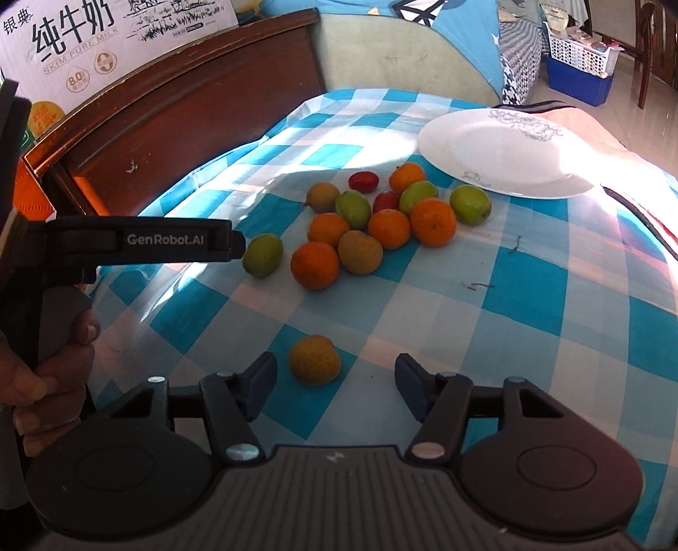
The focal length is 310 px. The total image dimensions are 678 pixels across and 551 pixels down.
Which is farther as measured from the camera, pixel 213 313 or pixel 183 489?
pixel 213 313

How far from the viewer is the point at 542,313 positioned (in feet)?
0.547

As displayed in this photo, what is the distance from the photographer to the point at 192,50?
0.880 feet

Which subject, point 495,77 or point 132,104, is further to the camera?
point 495,77

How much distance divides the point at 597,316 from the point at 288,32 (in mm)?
542

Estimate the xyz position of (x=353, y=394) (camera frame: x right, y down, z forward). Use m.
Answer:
(0.010, 0.061, 0.167)

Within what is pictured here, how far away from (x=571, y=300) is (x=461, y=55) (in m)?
0.390

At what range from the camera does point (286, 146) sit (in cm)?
39.2

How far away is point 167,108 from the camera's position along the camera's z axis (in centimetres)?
29.3

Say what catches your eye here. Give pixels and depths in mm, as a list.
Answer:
- yellowish-brown fruit (315, 359): 160 mm

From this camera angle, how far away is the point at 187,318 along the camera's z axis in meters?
0.229

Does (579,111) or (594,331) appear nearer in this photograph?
(594,331)

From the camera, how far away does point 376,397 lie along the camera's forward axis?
16.3 centimetres

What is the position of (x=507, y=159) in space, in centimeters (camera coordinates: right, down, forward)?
(17.6, -12.7, 26.8)

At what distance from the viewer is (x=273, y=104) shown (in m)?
0.431

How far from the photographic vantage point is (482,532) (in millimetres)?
33

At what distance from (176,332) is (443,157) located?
286 mm

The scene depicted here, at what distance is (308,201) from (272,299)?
9.4cm
